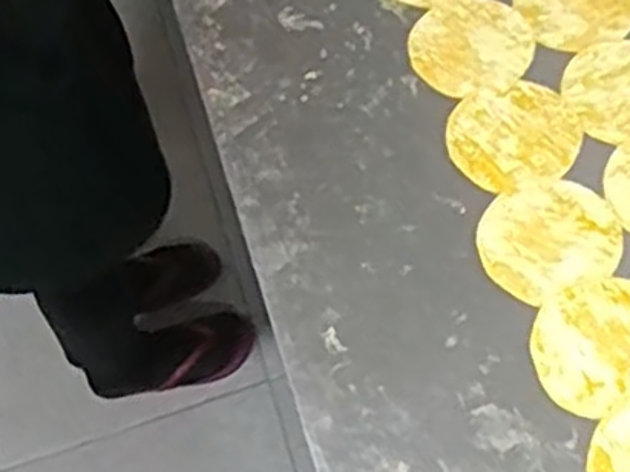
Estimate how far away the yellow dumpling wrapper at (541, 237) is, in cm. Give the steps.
Opposite edges: (482, 266), (611, 210)
Actual size: about 8.4 cm
Size in pixels = sqrt((611 - 482)^2 + (266 - 210)^2) = 141 px
Focal length: about 970 px
Distance from the camera = focal length * actual size / size in pixels = 970 * 8.4 / 141 = 57.8 cm
